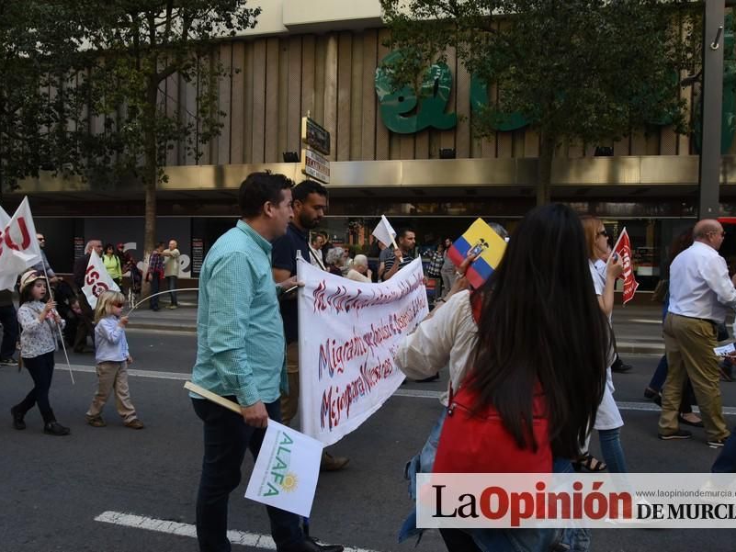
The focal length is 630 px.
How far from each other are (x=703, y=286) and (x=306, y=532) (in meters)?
3.66

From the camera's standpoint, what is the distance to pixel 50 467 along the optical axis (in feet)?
15.5

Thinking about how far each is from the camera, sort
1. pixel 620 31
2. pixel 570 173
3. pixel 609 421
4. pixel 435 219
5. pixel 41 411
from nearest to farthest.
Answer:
pixel 609 421
pixel 41 411
pixel 620 31
pixel 570 173
pixel 435 219

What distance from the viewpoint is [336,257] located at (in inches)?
535

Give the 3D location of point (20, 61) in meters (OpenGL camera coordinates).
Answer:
(-9.34, 5.76, -17.03)

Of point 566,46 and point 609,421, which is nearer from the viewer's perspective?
point 609,421

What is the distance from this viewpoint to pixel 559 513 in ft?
6.22

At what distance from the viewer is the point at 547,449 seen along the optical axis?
1704mm

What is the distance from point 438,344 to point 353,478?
272 centimetres

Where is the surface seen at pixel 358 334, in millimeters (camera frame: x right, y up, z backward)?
(-66, -423, -4555)

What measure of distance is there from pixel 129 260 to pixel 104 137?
3784mm

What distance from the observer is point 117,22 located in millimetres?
15471

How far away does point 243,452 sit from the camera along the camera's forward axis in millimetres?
2946

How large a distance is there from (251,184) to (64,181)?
66.9ft

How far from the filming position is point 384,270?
32.9 ft

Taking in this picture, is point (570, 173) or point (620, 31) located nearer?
point (620, 31)

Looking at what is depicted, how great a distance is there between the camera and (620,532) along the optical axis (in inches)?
145

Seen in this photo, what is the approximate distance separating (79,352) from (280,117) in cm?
1254

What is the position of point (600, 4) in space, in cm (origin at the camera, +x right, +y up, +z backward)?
(452, 528, -1233)

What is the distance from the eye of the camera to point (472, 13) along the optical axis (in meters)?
14.3

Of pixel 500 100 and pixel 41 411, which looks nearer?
pixel 41 411

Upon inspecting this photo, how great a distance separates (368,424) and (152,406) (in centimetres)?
230

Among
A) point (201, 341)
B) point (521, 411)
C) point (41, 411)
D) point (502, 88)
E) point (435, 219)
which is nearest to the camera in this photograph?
point (521, 411)
